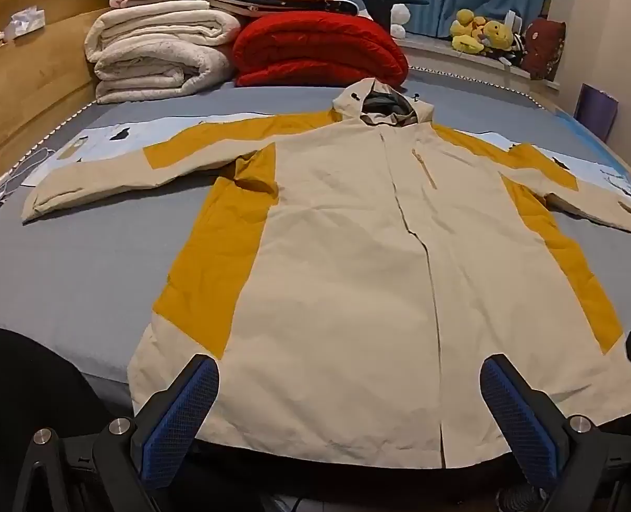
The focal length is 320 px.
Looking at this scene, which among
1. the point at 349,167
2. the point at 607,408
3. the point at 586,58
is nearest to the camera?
the point at 607,408

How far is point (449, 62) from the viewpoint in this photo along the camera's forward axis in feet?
4.120

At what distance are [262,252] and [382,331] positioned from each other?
17.8 centimetres

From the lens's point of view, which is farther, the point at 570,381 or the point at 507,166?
the point at 507,166

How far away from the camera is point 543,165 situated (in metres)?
0.602

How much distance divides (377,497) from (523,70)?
6.154ft

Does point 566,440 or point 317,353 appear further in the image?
point 317,353

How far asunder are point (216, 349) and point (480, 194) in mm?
497

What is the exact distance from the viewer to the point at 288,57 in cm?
87.9

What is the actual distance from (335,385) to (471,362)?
137 millimetres

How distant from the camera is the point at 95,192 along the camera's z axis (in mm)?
474

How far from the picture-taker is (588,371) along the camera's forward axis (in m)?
0.263

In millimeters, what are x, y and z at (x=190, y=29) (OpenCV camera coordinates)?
(-439, -750, 818)

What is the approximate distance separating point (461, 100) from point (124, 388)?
1.248 m

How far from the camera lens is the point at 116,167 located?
0.561m

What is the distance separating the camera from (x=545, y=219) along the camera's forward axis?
0.472 meters

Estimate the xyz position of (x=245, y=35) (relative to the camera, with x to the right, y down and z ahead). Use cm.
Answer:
(-23.5, -68.1, 81.0)

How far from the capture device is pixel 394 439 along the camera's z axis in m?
0.246

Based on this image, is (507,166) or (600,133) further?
(600,133)

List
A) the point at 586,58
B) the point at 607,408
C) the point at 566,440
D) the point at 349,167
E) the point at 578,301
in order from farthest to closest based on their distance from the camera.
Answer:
1. the point at 586,58
2. the point at 349,167
3. the point at 578,301
4. the point at 607,408
5. the point at 566,440

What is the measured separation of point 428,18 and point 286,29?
142.4 cm

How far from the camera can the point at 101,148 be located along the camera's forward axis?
66.3cm

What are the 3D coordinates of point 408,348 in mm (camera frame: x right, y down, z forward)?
(89, 90, 292)
